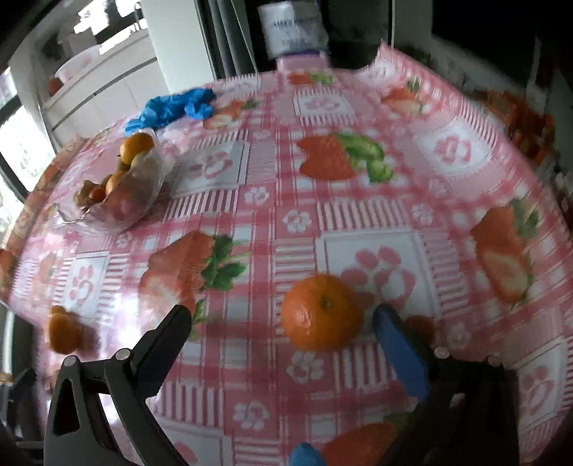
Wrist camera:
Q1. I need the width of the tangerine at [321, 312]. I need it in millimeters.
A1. It measures about 37 millimeters.

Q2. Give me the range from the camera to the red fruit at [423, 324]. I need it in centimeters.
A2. Roughly 10.3 centimeters from the viewpoint.

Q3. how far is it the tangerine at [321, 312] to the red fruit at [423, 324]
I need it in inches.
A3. approx 2.8 inches

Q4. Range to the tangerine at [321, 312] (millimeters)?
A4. Maybe 87 millimeters.

